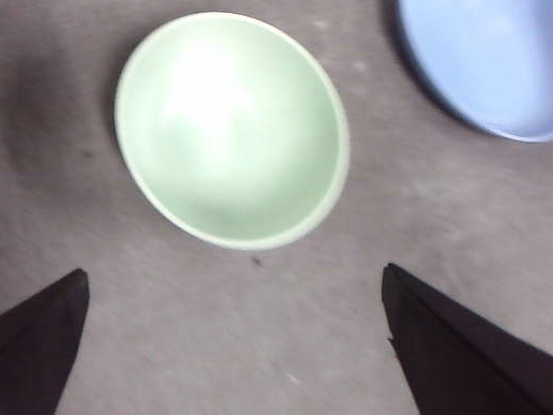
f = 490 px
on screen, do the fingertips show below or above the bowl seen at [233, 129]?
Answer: The fingertips appear below the bowl seen at [233, 129] in the camera image.
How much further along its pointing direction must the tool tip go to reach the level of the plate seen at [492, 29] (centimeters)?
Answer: About 34.8 cm along the axis.
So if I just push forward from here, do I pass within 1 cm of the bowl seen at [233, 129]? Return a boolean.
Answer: false
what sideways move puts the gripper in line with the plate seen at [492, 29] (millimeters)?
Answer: That's 228 mm right.
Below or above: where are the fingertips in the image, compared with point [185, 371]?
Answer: The fingertips appear above point [185, 371] in the image.
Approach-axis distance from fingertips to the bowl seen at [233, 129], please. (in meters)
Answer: About 0.208 m along the axis.
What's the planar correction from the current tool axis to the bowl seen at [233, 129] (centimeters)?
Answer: The gripper should go 0.4 cm left and 2.1 cm down.
